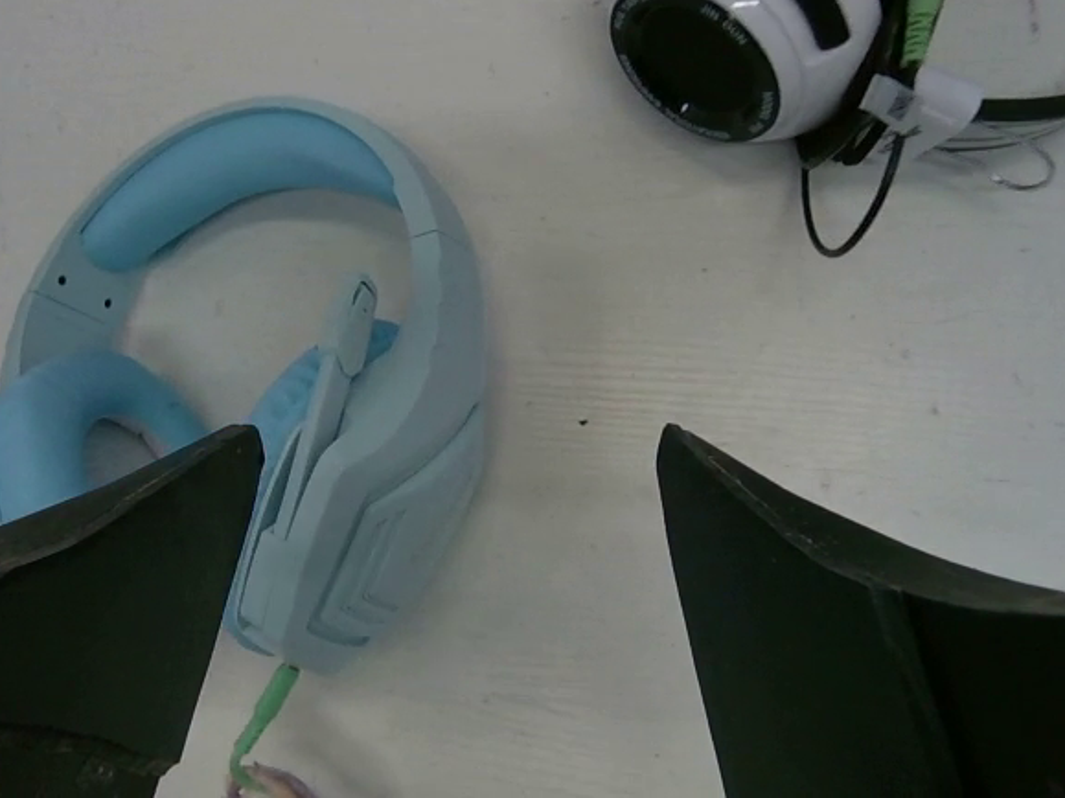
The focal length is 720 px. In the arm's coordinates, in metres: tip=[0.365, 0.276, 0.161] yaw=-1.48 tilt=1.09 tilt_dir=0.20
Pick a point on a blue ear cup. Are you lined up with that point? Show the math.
Blue ear cup: pixel (15, 466)
Going straight down, the gripper lands at: (542, 476)
Offset right in the picture ≈ -0.144 m
Offset up in the picture ≈ -0.002 m
Picture right, in the arm's axes = (cos(yaw), sin(yaw)) = (cos(-1.48), sin(-1.48)) = (0.091, -0.996)
Picture up, in the arm's axes = (-sin(yaw), cos(yaw)) = (0.996, 0.091)
Move = offset right × picture right + offset up × picture up = -0.144 × (0.091, -0.996) + (-0.002) × (0.996, 0.091) = (-0.015, 0.143) m
Goal = tip + move = (0.365, 0.276) + (-0.015, 0.143) = (0.350, 0.419) m
Distance to move = √((-0.015)² + 0.143²) = 0.144 m
Lined up (within 0.02 m)? 0.144 ≥ 0.02, so no
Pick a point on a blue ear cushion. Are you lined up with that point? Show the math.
Blue ear cushion: pixel (280, 410)
Going straight down, the gripper lands at: (542, 476)
Offset right in the picture ≈ -0.065 m
Offset up in the picture ≈ 0.015 m
Picture right, in the arm's axes = (cos(yaw), sin(yaw)) = (cos(-1.48), sin(-1.48)) = (0.091, -0.996)
Picture up, in the arm's axes = (-sin(yaw), cos(yaw)) = (0.996, 0.091)
Move = offset right × picture right + offset up × picture up = -0.065 × (0.091, -0.996) + 0.015 × (0.996, 0.091) = (0.009, 0.066) m
Goal = tip + move = (0.365, 0.276) + (0.009, 0.066) = (0.374, 0.342) m
Distance to move = √(0.009² + 0.066²) = 0.067 m
Lined up (within 0.02 m)? 0.067 ≥ 0.02, so no
